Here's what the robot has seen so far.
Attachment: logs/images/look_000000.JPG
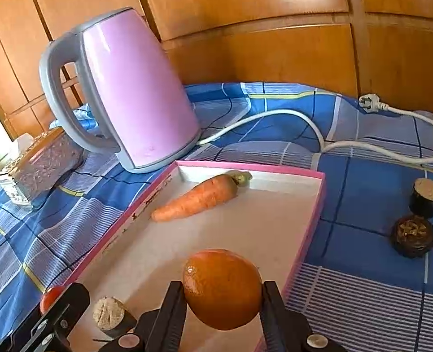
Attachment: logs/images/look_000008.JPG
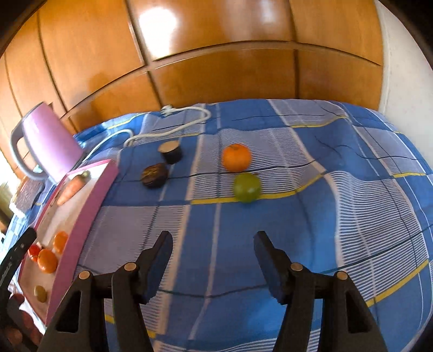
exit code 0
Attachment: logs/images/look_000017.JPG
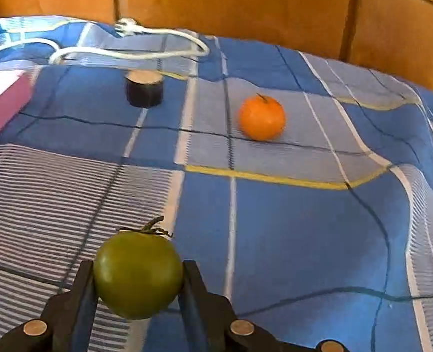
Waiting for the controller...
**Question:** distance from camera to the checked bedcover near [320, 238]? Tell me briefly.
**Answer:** I'd estimate 18.5 centimetres.

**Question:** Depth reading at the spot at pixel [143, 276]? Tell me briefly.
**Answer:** The camera is 9.7 centimetres from the spot at pixel [143, 276].

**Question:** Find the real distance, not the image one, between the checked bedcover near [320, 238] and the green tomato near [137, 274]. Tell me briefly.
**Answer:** 12.7 centimetres or so.

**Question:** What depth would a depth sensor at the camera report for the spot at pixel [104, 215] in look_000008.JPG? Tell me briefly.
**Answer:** Depth: 21.4 centimetres.

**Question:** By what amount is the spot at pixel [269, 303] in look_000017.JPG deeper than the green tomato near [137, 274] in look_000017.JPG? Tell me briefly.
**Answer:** Close to 4.8 centimetres.

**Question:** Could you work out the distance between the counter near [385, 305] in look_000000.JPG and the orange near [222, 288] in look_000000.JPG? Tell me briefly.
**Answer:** Just about 15.1 centimetres.

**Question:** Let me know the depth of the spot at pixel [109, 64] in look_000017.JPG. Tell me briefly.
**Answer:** 32.2 centimetres from the camera.

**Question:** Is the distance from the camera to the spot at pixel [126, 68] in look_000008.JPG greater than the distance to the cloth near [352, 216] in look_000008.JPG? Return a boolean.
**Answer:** true

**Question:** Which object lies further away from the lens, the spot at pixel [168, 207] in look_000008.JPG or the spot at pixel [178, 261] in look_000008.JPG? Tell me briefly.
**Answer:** Farther: the spot at pixel [168, 207] in look_000008.JPG

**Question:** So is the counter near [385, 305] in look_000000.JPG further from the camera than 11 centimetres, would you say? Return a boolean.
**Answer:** true

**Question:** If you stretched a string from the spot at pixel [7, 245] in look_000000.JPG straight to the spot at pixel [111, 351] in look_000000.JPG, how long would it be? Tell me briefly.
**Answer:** Estimated: 48.5 centimetres.

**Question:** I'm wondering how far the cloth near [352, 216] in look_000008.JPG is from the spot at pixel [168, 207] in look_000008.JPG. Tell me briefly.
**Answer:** It's about 21.9 centimetres.

